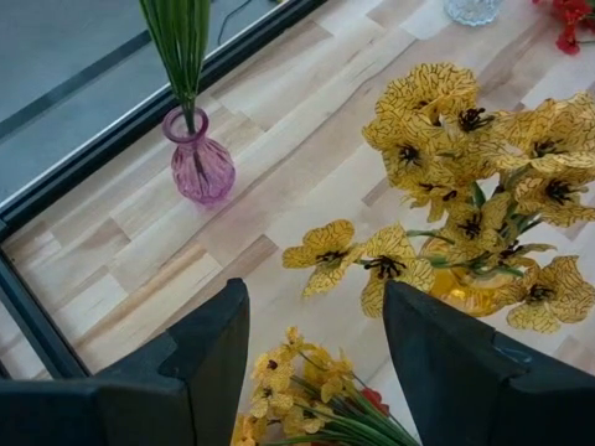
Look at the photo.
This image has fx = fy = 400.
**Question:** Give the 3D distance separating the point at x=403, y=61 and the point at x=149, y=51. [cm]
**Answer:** approximately 147.2 cm

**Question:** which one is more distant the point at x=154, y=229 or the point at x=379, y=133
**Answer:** the point at x=154, y=229

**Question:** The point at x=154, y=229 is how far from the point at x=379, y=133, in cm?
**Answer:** approximately 32.1 cm

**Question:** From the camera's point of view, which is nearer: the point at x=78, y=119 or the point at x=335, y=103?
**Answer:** the point at x=335, y=103

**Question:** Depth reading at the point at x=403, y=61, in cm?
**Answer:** approximately 49.3 cm

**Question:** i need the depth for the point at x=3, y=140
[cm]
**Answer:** approximately 146.5 cm

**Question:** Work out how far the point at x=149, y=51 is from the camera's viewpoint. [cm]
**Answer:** approximately 165.0 cm

